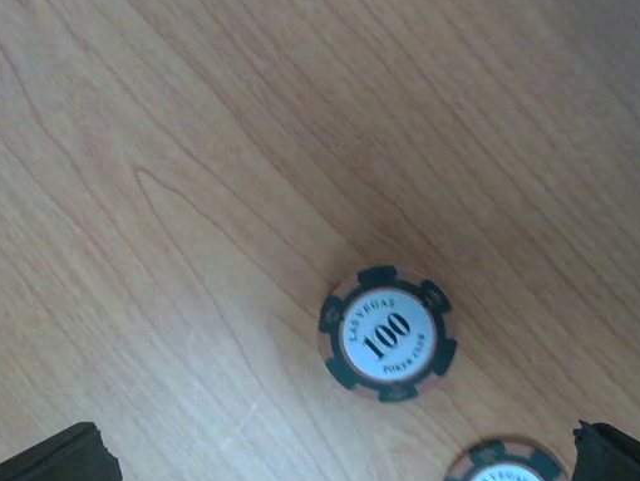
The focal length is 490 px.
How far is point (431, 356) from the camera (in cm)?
14.0
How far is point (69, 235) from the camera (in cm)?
16.1
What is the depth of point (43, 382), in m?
0.17
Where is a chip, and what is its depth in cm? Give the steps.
Location: (385, 343)
Endpoints: (387, 265), (387, 401)
Size in the image = 401 − 265 = 136 px
Real size ≈ 3.9 cm
Distance = focal length × real size / size in the image = 490 × 3.9 / 136 = 14.1 cm
